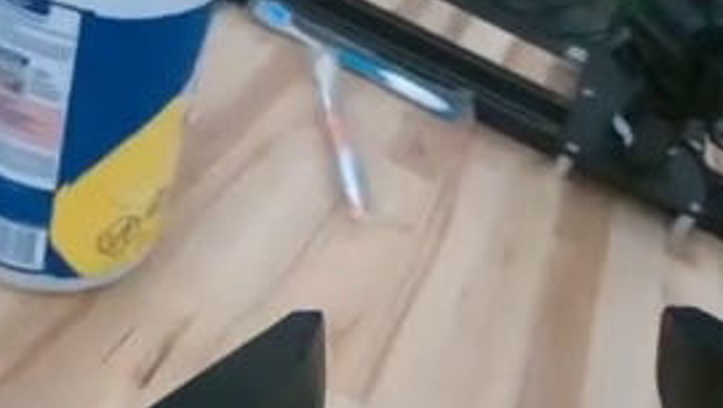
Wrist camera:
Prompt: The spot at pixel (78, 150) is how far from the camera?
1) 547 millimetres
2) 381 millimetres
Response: 2

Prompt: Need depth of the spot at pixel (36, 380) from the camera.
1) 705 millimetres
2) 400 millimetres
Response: 2

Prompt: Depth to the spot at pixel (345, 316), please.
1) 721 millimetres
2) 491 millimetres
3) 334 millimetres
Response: 2

